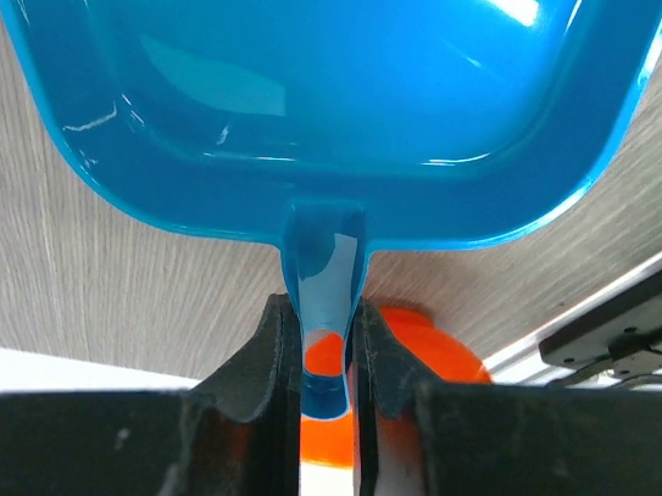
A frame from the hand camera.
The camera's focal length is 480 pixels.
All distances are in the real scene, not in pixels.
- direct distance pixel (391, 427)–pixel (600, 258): 186 millimeters
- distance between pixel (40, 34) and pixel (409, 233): 83 millimeters
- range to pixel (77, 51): 102 millimeters
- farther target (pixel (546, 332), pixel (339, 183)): pixel (546, 332)
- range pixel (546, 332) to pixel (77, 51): 243 millimeters
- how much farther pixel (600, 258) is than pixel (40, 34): 106 millimeters
